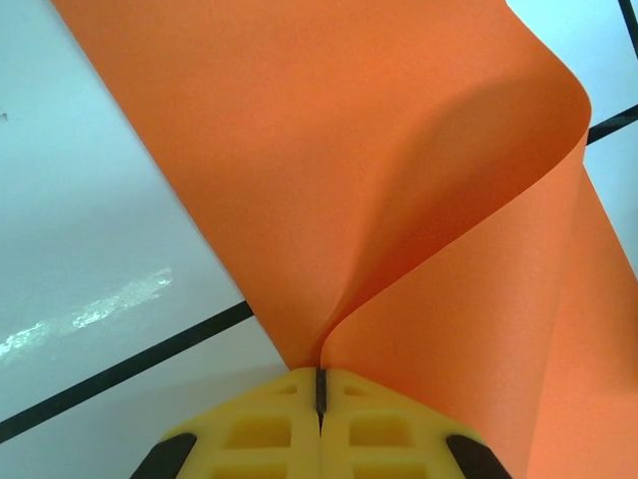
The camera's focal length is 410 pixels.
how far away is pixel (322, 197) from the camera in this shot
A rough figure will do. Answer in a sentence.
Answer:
Seen from the camera, pixel (322, 197) lies at a depth of 10 cm.
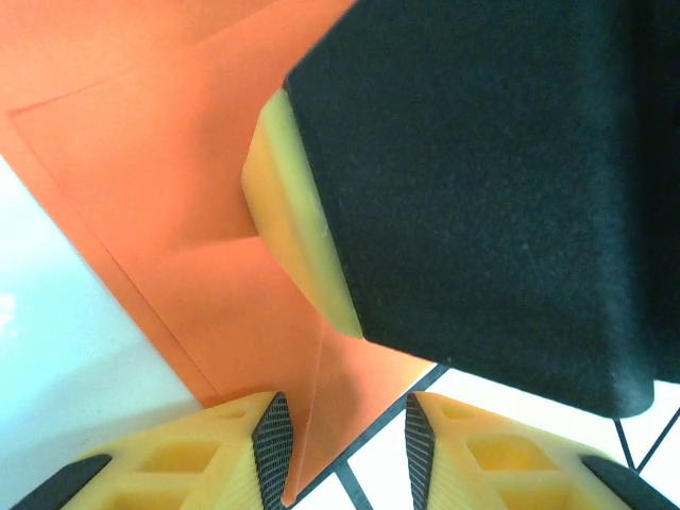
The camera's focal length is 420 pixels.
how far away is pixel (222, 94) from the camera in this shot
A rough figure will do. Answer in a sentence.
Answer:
Seen from the camera, pixel (222, 94) lies at a depth of 9 cm.
